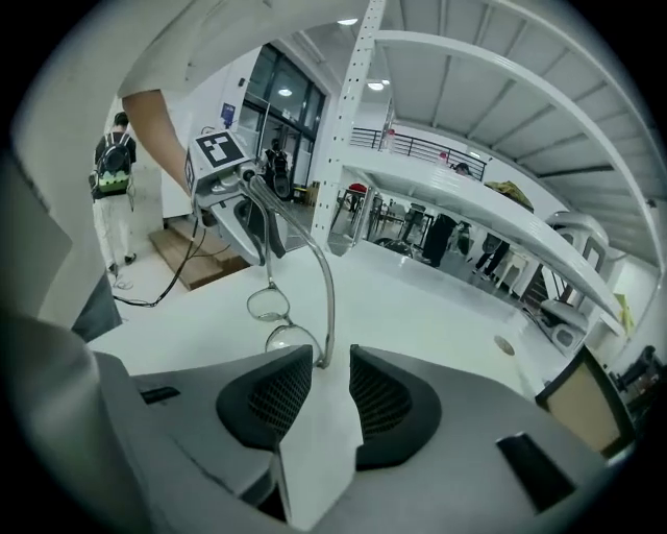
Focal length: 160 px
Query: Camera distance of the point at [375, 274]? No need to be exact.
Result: 36 cm
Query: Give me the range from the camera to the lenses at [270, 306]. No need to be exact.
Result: 20 cm
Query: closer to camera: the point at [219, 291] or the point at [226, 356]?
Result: The point at [226, 356]
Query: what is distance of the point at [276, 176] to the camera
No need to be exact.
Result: 282 cm
